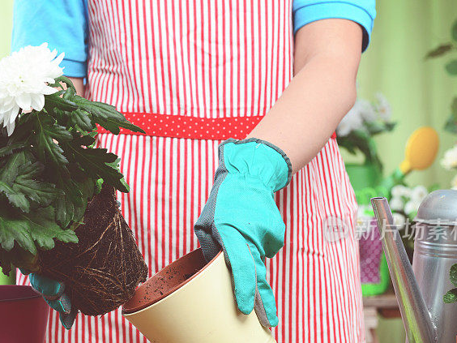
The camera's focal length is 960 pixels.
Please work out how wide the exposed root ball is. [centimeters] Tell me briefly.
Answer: A grasp on the exposed root ball requires a jaw opening of about 11.3 centimetres.
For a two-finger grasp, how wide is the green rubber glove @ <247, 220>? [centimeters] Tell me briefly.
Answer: Side to side, the width of the green rubber glove @ <247, 220> is about 9.9 centimetres.
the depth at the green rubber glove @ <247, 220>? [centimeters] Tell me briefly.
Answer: The green rubber glove @ <247, 220> is at a depth of 105.4 centimetres.
